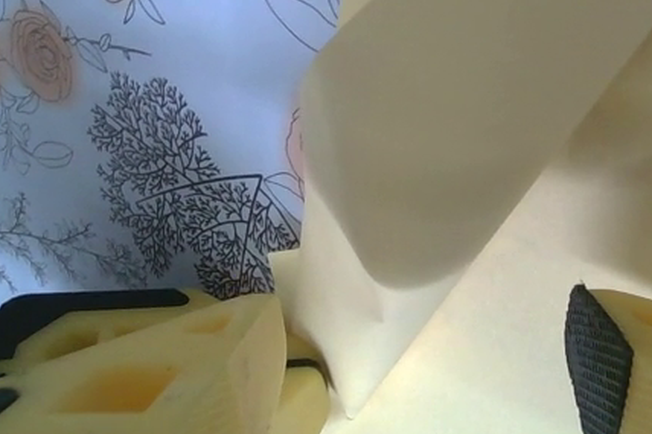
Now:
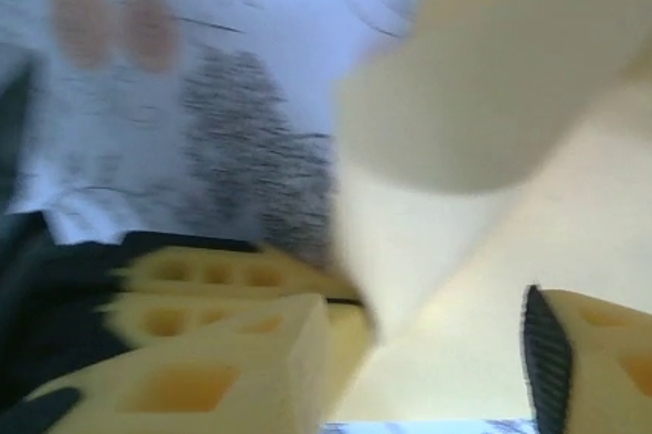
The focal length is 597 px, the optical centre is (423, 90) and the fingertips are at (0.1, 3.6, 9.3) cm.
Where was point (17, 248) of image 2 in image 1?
out of view
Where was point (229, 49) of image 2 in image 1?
[136, 75]
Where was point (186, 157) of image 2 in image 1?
[103, 199]
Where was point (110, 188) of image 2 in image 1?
[23, 233]
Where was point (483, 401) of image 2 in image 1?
out of view
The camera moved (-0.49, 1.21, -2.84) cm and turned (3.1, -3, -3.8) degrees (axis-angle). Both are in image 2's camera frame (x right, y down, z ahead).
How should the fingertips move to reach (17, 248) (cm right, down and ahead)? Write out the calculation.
Same point in image 1: out of view, so can't triangulate
Depth by eye ≈ 15.9 cm
Right of the camera ≈ -11.0 cm
Down from the camera ≈ 4.3 cm
Offset = (right, down, depth) - fingertips = (-11.0, 4.3, 15.9) - (0.1, 3.6, 9.3) = (-11.1, 0.7, 6.6) cm
Between the fingers? no
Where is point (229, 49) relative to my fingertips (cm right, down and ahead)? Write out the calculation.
Same point in image 1: (136, 75)
Lens distortion: small
Corrected for the turn = (136, 75) rotated by (-3.1, 3, 3.8) degrees = (174, 90)
Shift in x = 174 - 229 = -55 px
Pixels from centre = 174 - 423 = -249 px
Depth = (focal length × move right - pixels from centre × move ahead) / shift = (597 × (-0.49) - (-249) × (-2.84)) / (-55) = (-292.53 - 707.16) / (-55) = -999.69 / (-55) = 18.2 cm
Right of the camera = (x - centre x) × depth / focal length = (229 - 423) × 18.2 / 597 = -5.9 cm
Down from the camera = (y - centre y) × depth / focal length = (49 - 90) × 18.2 / 597 = -1.2 cm
Offset = (right, down, depth) - fingertips = (-5.9, -1.2, 18.2) - (0.1, 3.6, 9.3) = (-6.0, -4.8, 8.9) cm
Between the fingers? no
